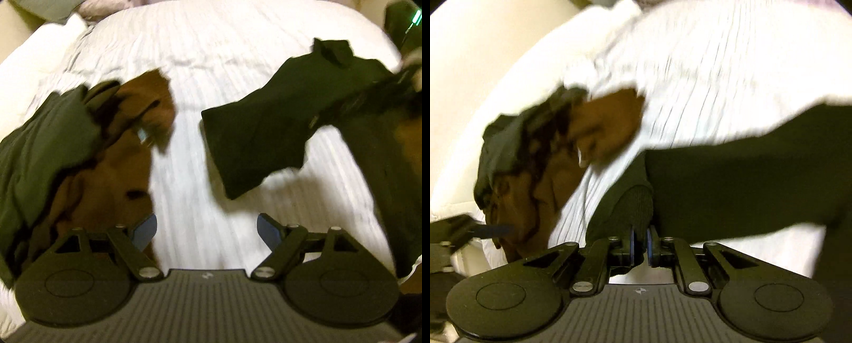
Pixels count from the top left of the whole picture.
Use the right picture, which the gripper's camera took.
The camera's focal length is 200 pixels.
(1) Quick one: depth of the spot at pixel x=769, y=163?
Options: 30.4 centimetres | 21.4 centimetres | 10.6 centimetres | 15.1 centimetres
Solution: 21.4 centimetres
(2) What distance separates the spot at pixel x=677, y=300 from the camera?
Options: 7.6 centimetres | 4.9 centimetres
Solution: 4.9 centimetres
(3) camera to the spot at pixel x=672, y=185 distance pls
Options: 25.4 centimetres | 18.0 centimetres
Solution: 25.4 centimetres
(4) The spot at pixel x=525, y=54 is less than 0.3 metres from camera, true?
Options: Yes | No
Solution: No
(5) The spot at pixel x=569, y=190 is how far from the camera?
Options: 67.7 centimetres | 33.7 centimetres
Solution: 33.7 centimetres
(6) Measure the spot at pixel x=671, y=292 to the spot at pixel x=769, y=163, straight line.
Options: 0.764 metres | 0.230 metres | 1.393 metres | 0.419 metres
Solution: 0.230 metres
